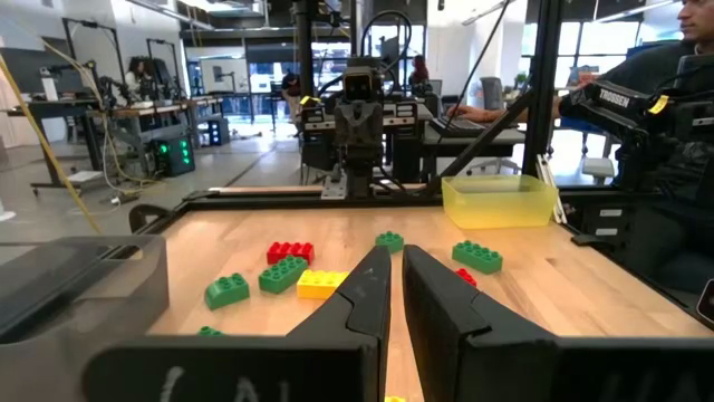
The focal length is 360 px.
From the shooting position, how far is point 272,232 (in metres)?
0.641

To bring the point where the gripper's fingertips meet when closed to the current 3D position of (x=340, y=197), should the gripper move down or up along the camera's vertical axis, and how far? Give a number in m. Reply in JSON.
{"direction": "up", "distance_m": 0.035}

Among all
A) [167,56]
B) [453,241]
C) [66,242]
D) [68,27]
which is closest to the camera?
[66,242]

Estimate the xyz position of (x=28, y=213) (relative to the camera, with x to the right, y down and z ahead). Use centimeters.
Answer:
(-308.9, 8.8, 333.2)

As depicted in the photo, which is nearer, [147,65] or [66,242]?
[66,242]

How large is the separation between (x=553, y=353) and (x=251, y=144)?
584.1cm

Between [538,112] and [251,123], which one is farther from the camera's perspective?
[251,123]

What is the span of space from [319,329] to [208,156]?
5.616 m

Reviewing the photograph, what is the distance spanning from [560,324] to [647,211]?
1.864 feet

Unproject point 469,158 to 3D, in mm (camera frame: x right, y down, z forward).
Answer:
(225, -96, 744)

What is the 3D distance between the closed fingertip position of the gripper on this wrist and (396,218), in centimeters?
59.4

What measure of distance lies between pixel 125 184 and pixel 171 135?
0.854m

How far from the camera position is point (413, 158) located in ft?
3.803

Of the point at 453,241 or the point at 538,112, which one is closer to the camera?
the point at 453,241

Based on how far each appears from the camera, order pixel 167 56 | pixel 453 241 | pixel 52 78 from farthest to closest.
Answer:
pixel 167 56 > pixel 52 78 > pixel 453 241

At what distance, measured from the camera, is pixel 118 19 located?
4.640 metres

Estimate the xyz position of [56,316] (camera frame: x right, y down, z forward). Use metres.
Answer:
(-0.344, 0.127, 0.406)

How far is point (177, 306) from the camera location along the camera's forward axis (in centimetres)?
42.7

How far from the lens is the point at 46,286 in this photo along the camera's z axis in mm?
398

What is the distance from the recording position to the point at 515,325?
6.1 centimetres

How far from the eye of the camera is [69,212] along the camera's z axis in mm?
3360

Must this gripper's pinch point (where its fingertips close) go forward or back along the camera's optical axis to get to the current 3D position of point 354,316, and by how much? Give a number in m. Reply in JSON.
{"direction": "back", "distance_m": 0.045}

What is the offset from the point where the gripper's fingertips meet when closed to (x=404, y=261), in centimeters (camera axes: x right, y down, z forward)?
(0.2, -0.4, -1.2)

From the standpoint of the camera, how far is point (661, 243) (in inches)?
30.90

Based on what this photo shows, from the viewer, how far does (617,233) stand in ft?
2.561

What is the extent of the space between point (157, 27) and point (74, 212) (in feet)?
10.079

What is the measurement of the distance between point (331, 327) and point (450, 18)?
5485mm
